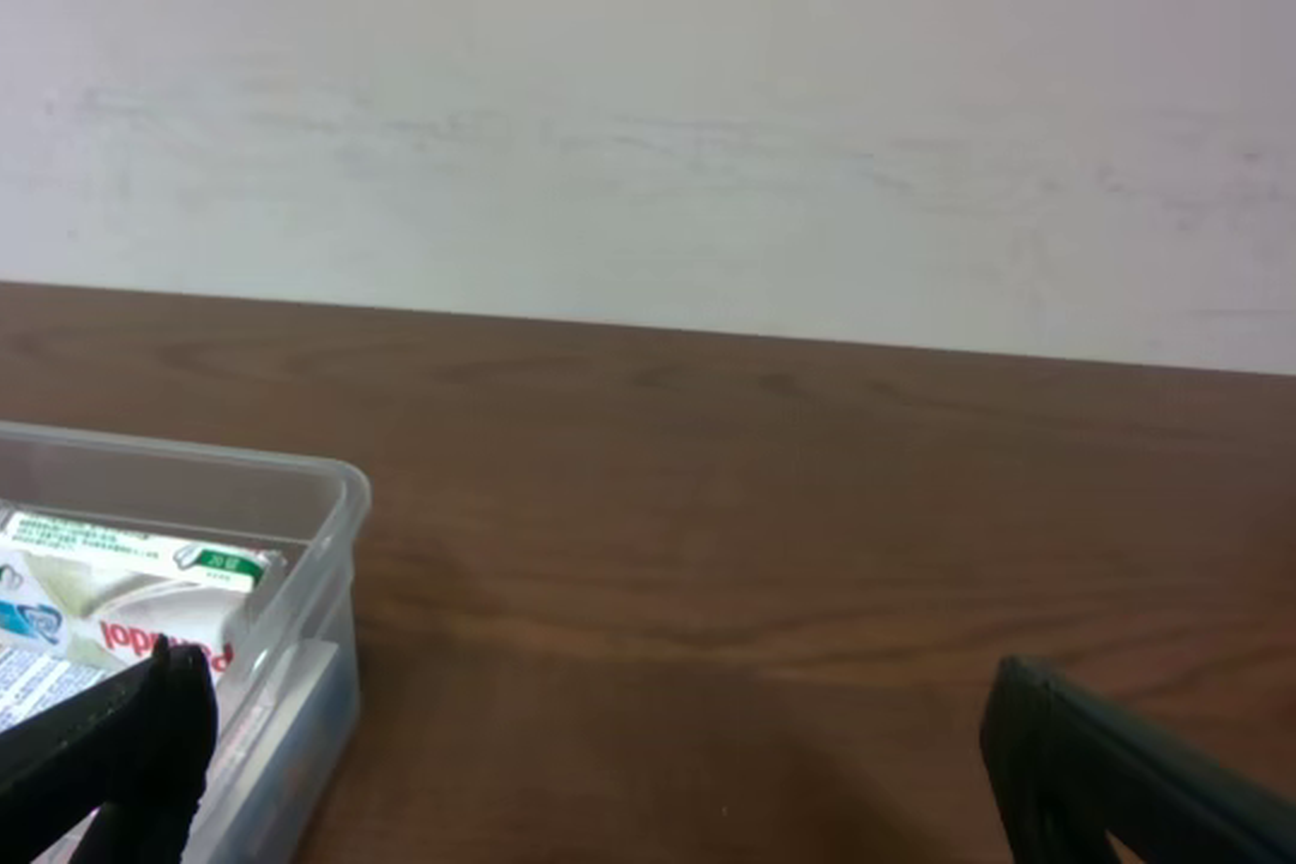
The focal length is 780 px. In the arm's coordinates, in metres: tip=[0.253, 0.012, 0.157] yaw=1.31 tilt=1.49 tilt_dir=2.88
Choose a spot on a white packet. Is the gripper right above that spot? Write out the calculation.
White packet: at (90, 565)
Going straight down, the gripper lands: below the image
Offset right in the image ≈ -0.158 m
Offset up in the image ≈ 0.123 m
Image right, in the arm's axes = (cos(yaw), sin(yaw)) = (cos(1.31), sin(1.31)) = (0.258, 0.966)
Image up, in the arm's axes = (-sin(yaw), cos(yaw)) = (-0.966, 0.258)
Move = offset right × image right + offset up × image up = -0.158 × (0.258, 0.966) + 0.123 × (-0.966, 0.258) = (-0.160, -0.121) m
Target = tip + move = (0.253, 0.012) + (-0.160, -0.121) = (0.093, -0.109) m
Distance to move = √((-0.160)² + (-0.121)²) = 0.201 m
Lined up (within 0.02 m)? 0.201 ≥ 0.02, so no
